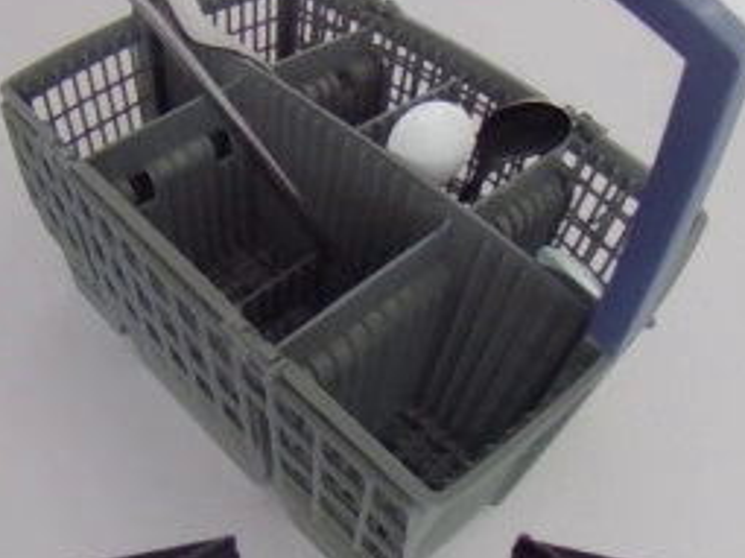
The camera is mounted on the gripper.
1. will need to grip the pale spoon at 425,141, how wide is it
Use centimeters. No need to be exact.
2cm
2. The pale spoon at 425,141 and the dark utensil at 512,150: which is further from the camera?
the dark utensil
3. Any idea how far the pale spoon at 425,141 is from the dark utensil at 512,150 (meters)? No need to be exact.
0.05m
